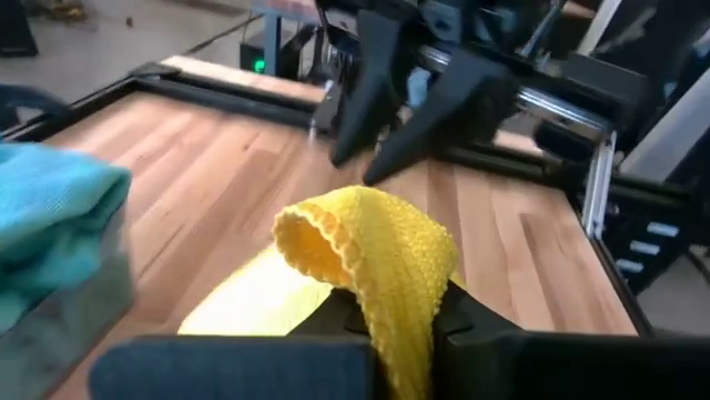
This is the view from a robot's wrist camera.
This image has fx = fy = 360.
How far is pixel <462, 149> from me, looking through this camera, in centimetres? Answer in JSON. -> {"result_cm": 59.4}
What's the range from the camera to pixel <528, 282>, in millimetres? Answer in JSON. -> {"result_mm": 402}
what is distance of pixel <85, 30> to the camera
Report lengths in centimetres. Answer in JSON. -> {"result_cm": 323.1}
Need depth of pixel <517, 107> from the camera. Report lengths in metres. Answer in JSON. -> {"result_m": 0.179}
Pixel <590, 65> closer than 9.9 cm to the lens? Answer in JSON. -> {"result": false}
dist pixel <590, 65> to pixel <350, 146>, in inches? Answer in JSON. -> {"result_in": 4.4}
